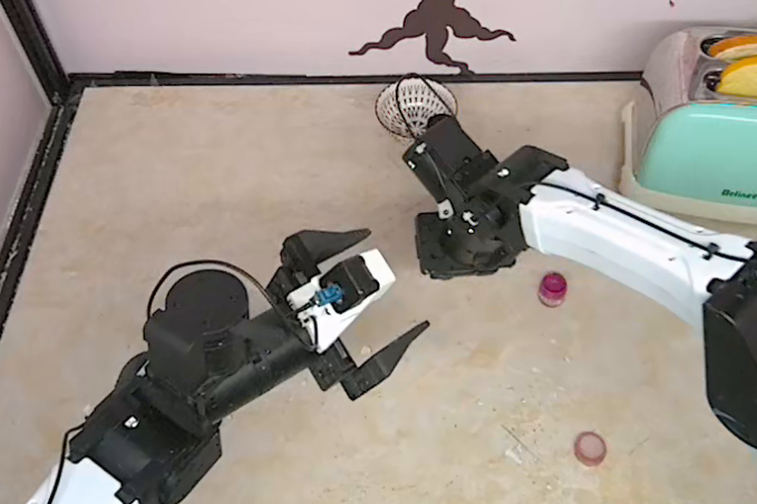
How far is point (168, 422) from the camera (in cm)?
57.7
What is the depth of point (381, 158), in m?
1.137
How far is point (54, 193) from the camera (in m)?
1.119
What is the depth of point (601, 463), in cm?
86.7
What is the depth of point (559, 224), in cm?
63.7
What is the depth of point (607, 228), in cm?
61.2
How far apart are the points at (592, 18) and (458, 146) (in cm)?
55.7
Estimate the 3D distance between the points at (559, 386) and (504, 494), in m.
0.139
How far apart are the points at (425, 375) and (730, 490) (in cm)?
34.4
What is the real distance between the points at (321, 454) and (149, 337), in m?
0.391
